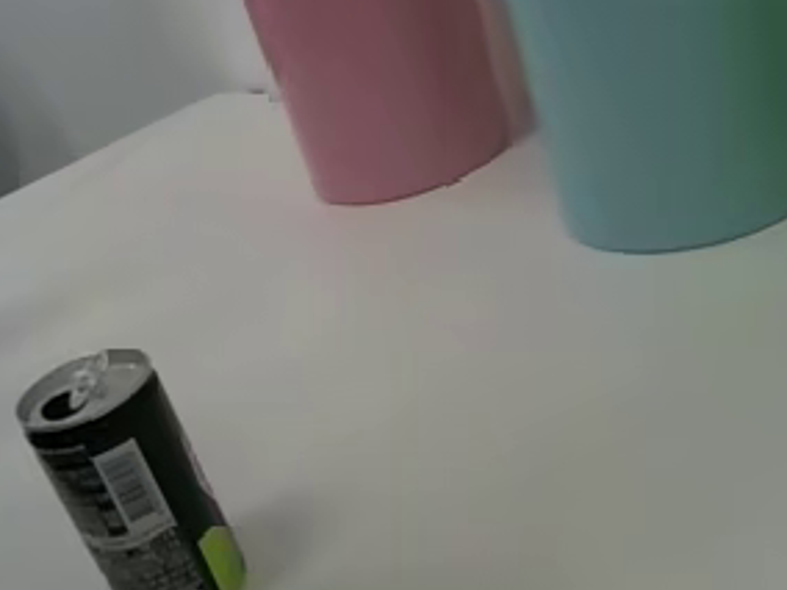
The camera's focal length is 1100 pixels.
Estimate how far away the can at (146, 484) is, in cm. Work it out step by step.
True span ≈ 5.0 cm
Edges: (72, 522), (196, 460)
Span in the image = √((196 - 72)² + (522 - 460)²) = 139 px
Distance from the camera = focal length · true span / span in the image = 1100 · 5.0 / 139 = 39.6 cm
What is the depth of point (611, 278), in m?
0.573
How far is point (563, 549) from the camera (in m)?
0.403
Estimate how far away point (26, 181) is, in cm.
187.6
